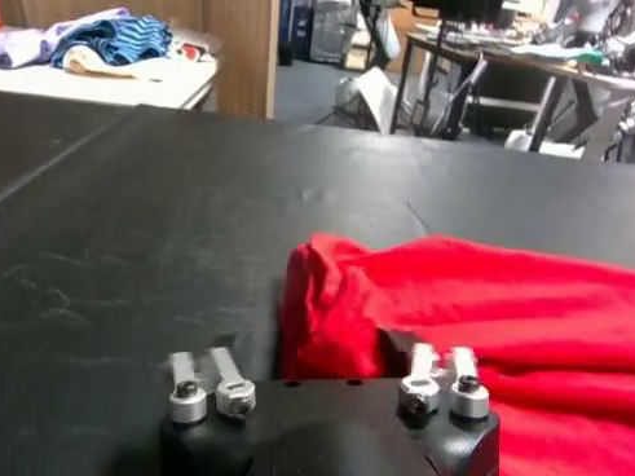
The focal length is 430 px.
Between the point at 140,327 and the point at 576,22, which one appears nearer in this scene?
the point at 140,327

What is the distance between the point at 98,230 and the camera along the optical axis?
295mm

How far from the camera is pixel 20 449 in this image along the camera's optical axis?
158 mm

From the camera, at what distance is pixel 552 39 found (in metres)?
2.776

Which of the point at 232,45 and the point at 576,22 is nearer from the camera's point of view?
the point at 232,45

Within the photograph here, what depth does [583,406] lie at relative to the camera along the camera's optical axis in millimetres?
236

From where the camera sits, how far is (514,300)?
0.839 ft

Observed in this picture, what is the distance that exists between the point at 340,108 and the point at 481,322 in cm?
366.4

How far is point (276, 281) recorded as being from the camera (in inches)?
10.83

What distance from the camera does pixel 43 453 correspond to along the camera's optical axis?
158 millimetres

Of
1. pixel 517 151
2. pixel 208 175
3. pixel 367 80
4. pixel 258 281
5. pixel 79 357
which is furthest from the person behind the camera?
pixel 367 80

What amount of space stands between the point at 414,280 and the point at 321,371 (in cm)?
8.4

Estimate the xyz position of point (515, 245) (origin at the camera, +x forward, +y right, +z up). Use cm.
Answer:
(36.9, 16.8, -0.6)

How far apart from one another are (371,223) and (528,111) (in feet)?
13.068

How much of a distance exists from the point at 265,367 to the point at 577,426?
169mm

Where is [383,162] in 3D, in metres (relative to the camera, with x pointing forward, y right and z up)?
(0.496, 0.076, 0.087)

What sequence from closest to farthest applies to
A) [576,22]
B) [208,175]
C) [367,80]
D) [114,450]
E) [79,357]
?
[114,450]
[79,357]
[208,175]
[576,22]
[367,80]

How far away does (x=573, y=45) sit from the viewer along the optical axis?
2.596 m

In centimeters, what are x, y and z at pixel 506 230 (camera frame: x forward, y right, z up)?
(38.8, 16.9, 0.6)

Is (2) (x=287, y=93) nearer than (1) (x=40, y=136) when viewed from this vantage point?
No

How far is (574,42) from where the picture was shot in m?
2.582

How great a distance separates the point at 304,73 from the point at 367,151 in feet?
16.839

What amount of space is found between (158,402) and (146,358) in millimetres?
27
